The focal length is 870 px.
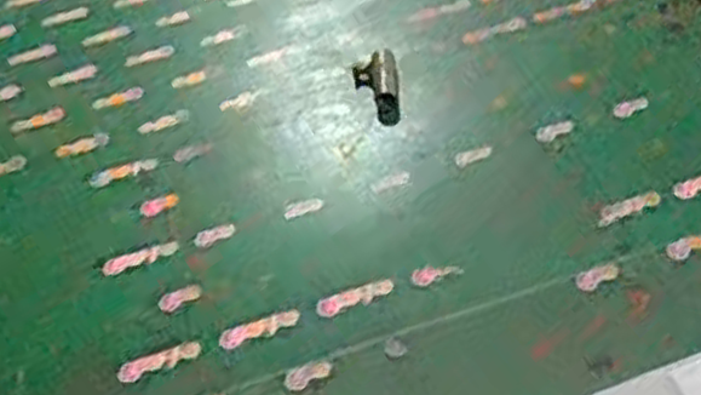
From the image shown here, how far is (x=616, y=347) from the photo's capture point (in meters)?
0.614

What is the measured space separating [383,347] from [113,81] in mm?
415

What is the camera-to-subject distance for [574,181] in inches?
28.43

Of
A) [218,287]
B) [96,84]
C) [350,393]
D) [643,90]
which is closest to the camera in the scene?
[350,393]

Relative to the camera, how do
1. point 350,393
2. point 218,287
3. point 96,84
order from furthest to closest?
point 96,84 → point 218,287 → point 350,393

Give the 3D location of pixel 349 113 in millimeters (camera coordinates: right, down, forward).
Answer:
(-1, -78, 802)

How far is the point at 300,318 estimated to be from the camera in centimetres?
66.7

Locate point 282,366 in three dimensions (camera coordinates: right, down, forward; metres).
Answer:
(-0.049, 0.123, 0.639)

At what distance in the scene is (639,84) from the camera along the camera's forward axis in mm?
772

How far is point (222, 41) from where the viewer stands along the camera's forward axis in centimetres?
89.6

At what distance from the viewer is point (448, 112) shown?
0.792 m

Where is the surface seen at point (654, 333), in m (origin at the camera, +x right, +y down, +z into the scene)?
(0.219, 0.098, 0.622)

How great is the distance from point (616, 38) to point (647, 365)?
13.96 inches

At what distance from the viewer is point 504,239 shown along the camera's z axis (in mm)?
689

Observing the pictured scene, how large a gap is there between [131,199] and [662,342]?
45.0 centimetres

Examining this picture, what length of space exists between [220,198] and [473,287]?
239mm

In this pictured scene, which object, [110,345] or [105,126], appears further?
[105,126]

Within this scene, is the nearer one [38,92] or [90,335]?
[90,335]

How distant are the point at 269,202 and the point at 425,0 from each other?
296 millimetres

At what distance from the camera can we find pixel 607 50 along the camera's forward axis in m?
0.820

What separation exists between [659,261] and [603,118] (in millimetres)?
157

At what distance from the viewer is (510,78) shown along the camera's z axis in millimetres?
809

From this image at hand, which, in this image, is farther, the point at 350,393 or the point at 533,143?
the point at 533,143
